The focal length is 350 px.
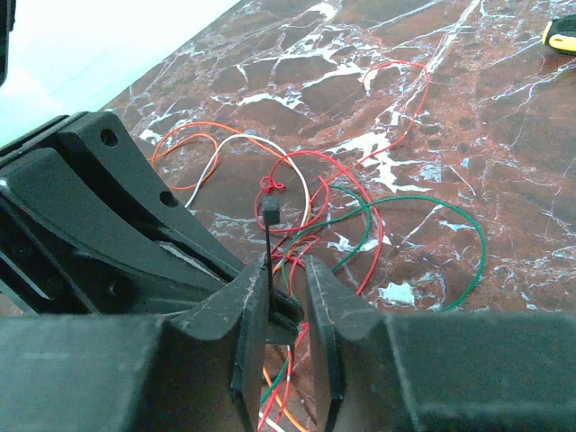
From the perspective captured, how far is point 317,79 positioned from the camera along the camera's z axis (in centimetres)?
37.3

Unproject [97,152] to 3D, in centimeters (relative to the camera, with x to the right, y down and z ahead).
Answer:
(-7.3, -2.5, 13.2)

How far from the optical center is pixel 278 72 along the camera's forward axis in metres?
0.41

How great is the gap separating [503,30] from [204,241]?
32.3 cm

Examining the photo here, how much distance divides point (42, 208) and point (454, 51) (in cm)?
33.6

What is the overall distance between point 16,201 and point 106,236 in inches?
1.11

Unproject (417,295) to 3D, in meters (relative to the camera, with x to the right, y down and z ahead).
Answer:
(0.072, 0.043, 0.199)

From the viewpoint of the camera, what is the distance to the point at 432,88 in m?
0.30

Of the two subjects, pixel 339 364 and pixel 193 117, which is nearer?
pixel 339 364

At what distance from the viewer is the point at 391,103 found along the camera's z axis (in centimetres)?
30.5

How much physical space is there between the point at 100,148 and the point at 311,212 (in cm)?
16.1

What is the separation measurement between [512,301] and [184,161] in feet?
1.04

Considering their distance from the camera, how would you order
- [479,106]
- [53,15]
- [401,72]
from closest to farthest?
[479,106] < [401,72] < [53,15]

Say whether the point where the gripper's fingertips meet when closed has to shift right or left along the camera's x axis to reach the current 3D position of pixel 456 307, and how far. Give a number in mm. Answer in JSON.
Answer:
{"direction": "right", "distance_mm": 94}

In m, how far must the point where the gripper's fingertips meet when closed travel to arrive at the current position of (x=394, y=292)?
0.09

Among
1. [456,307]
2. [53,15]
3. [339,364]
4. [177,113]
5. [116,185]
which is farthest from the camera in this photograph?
[53,15]

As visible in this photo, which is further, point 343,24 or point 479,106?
point 343,24

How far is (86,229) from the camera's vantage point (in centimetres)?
12.1

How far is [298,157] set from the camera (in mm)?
309

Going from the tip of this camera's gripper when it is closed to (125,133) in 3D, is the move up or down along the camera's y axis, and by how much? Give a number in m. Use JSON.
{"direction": "up", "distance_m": 0.053}

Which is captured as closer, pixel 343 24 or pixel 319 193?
pixel 319 193

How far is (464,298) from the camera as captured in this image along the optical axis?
7.41 inches

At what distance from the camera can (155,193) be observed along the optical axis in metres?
0.15

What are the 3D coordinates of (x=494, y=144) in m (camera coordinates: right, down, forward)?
(0.139, -0.051, 0.239)

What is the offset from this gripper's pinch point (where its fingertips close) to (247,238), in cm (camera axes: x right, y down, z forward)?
(-2.7, -0.2, 12.6)

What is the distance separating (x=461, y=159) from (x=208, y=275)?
19.2 centimetres

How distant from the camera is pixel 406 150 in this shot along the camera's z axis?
26.6 cm
